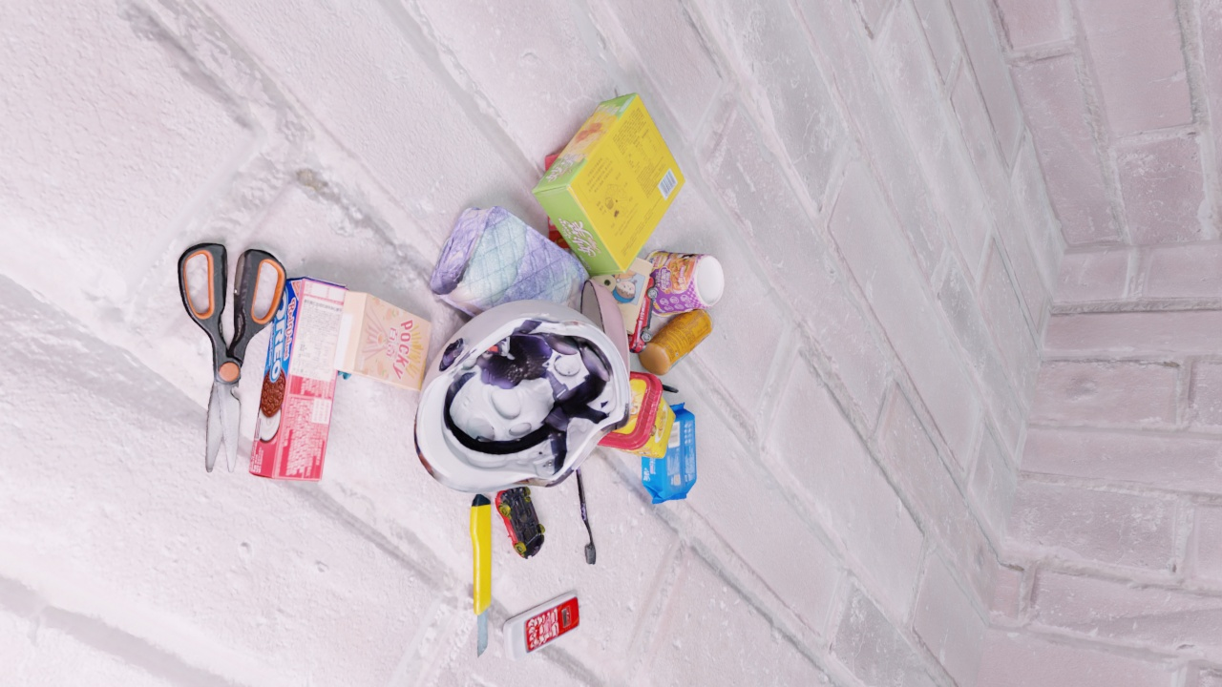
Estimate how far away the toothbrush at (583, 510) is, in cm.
126.3
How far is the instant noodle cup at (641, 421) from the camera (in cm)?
128.2
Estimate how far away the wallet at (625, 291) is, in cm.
129.1
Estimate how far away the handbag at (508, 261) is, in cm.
111.8
